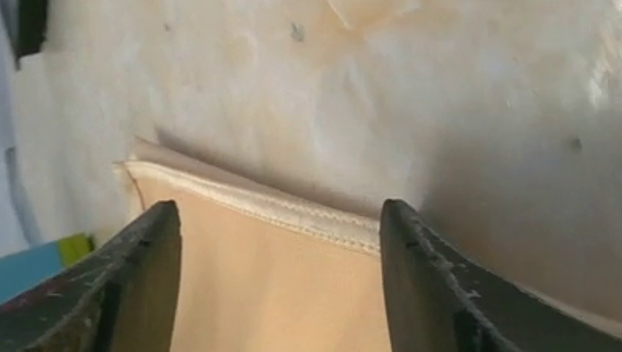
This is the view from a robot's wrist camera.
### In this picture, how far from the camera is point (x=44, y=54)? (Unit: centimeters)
Roughly 50.0cm.

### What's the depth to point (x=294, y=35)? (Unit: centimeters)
Close to 17.8cm.

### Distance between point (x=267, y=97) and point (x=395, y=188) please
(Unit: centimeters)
It's about 6.0cm.

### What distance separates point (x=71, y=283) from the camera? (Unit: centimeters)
Roughly 9.7cm.

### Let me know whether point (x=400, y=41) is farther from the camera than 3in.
yes

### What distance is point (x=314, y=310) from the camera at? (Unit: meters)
It's about 0.197m away.

